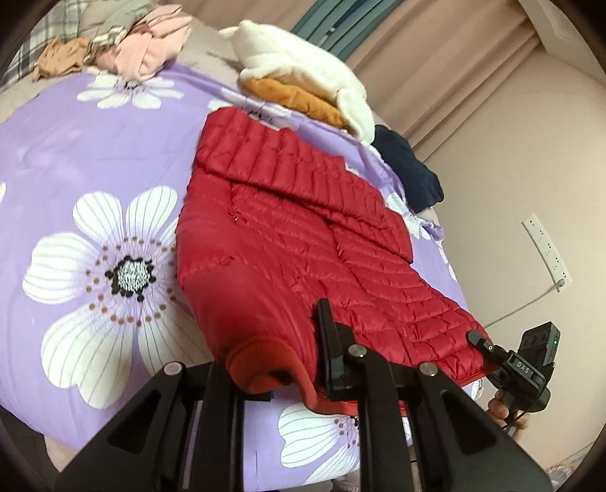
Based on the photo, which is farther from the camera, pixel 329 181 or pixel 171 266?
pixel 329 181

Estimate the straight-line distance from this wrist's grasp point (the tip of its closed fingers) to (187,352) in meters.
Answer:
0.122

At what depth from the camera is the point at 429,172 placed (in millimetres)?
722

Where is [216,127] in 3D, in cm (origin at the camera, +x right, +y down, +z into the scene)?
(-13.4, -18.4, 30.4)

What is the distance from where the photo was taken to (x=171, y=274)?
20.2cm

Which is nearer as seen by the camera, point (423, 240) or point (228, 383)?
point (228, 383)

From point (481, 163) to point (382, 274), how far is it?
53.10 inches

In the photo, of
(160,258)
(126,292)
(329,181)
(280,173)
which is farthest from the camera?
(329,181)

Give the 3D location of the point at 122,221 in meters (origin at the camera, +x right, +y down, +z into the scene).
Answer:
(-0.196, -0.028, 0.194)

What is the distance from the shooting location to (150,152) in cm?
26.7

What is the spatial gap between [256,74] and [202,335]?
21.82 inches

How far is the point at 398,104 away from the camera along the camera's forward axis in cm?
119.3

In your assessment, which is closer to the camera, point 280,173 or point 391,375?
point 391,375

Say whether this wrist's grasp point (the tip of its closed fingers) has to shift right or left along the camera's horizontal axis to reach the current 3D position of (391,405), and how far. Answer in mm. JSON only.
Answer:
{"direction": "right", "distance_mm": 26}

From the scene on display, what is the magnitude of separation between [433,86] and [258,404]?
1.713 metres

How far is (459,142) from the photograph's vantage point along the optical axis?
4.113 ft

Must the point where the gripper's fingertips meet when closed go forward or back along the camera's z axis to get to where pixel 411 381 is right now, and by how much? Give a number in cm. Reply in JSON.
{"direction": "back", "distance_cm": 6.4}

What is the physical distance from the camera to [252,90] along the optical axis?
477mm

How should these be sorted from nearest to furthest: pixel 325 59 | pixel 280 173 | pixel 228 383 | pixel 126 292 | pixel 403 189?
pixel 228 383 → pixel 126 292 → pixel 280 173 → pixel 325 59 → pixel 403 189

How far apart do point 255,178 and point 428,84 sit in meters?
1.476

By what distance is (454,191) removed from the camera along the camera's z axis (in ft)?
4.028

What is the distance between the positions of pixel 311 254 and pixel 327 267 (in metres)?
0.025

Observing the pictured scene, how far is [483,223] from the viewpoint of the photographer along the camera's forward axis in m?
0.997

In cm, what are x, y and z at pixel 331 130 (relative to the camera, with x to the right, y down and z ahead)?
(7.7, -32.4, 58.3)

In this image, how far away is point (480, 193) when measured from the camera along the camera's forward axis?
1.056 m

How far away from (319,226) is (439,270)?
496 mm

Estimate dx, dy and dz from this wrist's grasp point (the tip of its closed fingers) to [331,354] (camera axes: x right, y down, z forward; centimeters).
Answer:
(1.1, 0.6, -4.8)
